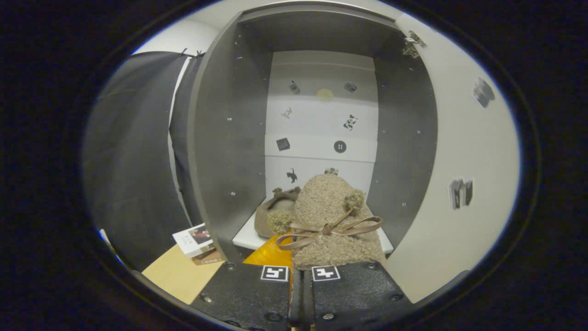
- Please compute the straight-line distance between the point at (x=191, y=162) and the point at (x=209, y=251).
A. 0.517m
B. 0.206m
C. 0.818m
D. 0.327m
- A. 0.517m
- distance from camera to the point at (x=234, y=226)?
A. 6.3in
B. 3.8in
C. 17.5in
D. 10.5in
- D. 10.5in
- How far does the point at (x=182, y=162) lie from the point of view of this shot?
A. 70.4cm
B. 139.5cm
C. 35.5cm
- A. 70.4cm
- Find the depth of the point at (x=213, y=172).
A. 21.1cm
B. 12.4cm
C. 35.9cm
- A. 21.1cm
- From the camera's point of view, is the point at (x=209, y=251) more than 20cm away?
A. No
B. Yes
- B. Yes
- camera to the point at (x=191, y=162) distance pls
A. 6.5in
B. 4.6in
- A. 6.5in
